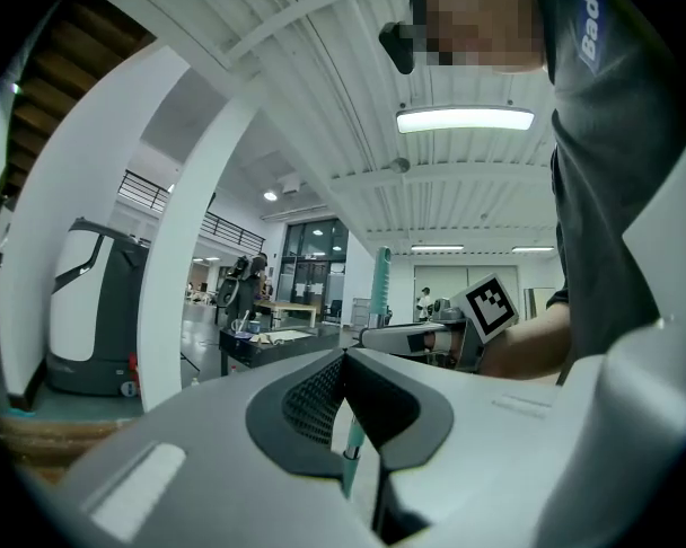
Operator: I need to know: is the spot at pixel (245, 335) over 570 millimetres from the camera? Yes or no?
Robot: yes
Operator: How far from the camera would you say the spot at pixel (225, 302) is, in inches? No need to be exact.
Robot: 84
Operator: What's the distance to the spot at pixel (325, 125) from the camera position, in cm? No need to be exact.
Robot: 139
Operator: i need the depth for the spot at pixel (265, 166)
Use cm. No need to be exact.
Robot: 480
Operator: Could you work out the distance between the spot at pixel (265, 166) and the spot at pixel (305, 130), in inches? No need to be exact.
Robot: 178
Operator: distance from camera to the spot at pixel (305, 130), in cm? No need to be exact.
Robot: 145
